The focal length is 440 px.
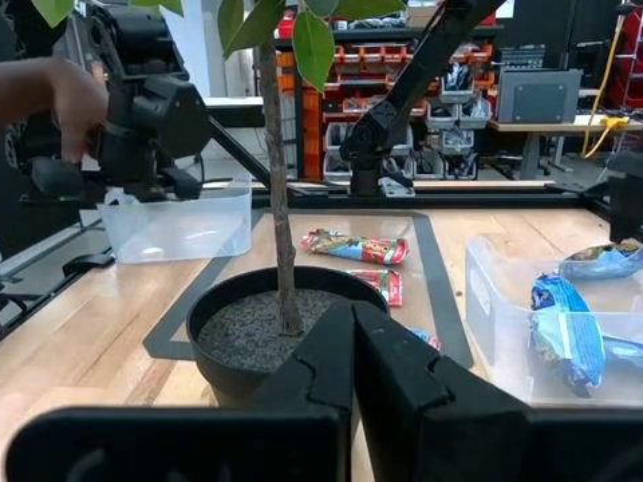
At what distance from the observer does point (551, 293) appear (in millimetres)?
377

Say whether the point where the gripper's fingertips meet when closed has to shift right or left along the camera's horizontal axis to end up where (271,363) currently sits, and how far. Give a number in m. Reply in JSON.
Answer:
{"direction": "left", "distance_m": 0.034}

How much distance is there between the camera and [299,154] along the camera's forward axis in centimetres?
254.4

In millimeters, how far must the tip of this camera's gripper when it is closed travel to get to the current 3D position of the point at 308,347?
33

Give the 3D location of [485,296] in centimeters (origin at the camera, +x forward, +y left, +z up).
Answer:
(34.2, -12.7, -4.3)

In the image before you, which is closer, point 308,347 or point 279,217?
point 308,347

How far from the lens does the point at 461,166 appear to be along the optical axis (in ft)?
7.512

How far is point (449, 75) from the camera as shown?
2.113 meters

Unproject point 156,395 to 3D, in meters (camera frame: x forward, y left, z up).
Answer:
(0.326, 0.126, -0.118)

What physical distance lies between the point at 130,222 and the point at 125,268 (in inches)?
2.30

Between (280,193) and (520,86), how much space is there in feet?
7.142

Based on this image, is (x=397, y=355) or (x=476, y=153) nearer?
(x=397, y=355)

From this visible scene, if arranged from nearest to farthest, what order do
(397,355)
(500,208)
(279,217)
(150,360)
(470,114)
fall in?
(397,355) → (279,217) → (150,360) → (500,208) → (470,114)

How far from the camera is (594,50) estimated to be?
3.555 meters

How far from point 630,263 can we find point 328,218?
1.320 feet

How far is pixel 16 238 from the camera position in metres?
2.482

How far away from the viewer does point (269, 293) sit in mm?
301

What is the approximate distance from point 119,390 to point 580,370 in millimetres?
336

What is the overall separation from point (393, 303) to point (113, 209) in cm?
35.6

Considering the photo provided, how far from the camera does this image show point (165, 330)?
1.344ft

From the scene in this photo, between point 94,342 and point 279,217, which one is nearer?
point 279,217

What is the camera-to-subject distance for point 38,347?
38.7 cm

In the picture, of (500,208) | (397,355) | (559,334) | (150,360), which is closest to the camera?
(397,355)

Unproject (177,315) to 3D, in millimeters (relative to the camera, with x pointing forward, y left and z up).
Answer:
(436, 146, -75)

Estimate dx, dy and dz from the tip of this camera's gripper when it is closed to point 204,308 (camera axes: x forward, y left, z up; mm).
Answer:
(161, 81, -24)

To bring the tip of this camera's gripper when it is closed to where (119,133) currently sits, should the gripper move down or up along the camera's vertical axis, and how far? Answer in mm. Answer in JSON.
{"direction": "up", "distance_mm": 112}

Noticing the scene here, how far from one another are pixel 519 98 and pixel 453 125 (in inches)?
12.37
